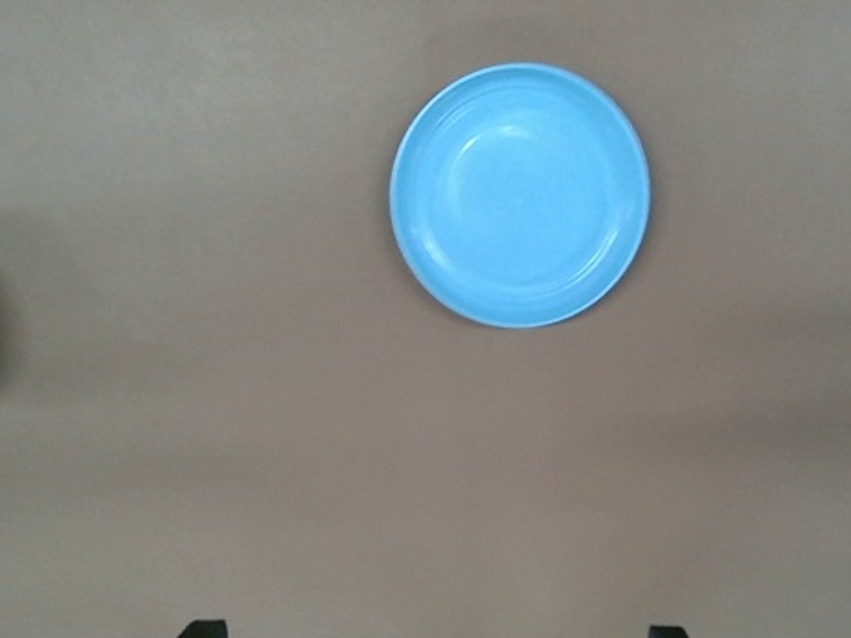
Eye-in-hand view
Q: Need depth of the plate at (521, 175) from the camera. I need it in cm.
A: 56.4
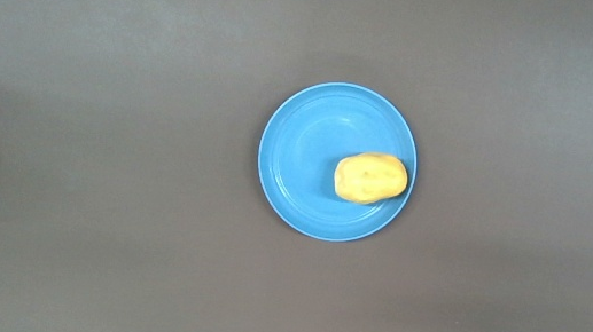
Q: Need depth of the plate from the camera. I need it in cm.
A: 56.7
